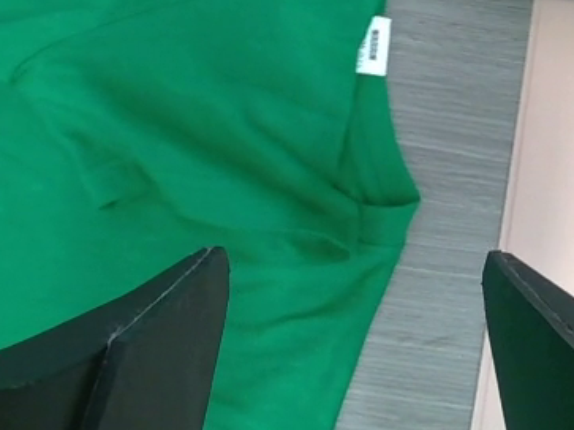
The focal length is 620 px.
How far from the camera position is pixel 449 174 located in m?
0.32

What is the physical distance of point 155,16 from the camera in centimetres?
32.2

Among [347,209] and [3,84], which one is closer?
[347,209]

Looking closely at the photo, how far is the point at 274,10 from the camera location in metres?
0.32

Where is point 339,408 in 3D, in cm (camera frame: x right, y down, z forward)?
(2.7, 9.9, 32.1)

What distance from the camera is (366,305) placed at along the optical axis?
0.32 meters

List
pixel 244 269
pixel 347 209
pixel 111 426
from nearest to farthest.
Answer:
pixel 111 426, pixel 347 209, pixel 244 269

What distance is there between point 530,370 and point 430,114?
0.23 m

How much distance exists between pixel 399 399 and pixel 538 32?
208mm

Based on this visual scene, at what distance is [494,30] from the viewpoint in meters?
0.32

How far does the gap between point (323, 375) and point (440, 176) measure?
120 millimetres

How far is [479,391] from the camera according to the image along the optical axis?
0.32 meters

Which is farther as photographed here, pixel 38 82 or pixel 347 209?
pixel 38 82

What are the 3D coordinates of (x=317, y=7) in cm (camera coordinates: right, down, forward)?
(1.6, -10.7, 31.4)

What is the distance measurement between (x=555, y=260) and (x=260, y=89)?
0.582 feet

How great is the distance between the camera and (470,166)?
1.044 feet

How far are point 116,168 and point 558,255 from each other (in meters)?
0.23

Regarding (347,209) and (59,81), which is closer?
(347,209)

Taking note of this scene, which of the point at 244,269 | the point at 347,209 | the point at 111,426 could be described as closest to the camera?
the point at 111,426

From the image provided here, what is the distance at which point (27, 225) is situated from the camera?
13.22 inches

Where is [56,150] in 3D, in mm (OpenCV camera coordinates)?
(-117, -33, 333)

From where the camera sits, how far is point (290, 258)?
1.049 feet

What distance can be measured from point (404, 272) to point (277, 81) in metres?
0.12
